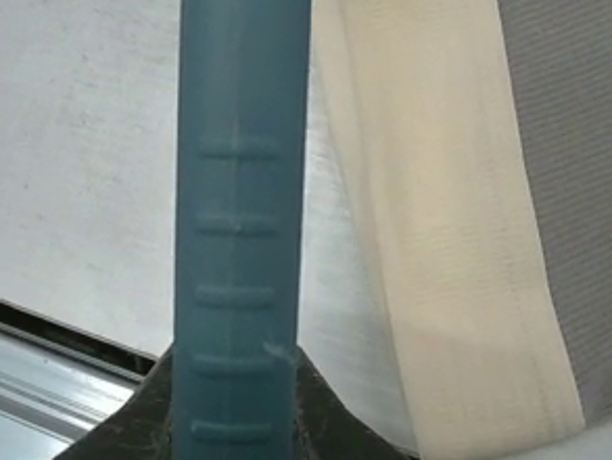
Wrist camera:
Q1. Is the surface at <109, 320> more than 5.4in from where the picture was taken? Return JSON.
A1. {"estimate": true}

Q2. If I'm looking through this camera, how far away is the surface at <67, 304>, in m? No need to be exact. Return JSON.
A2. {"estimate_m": 0.21}

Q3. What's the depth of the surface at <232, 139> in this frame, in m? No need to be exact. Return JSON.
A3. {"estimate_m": 0.07}

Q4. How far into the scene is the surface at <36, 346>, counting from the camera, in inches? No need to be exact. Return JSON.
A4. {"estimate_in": 8}

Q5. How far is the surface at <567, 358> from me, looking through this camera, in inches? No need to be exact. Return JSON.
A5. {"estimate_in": 7}

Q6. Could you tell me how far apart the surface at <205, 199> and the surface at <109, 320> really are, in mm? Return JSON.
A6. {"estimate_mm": 145}

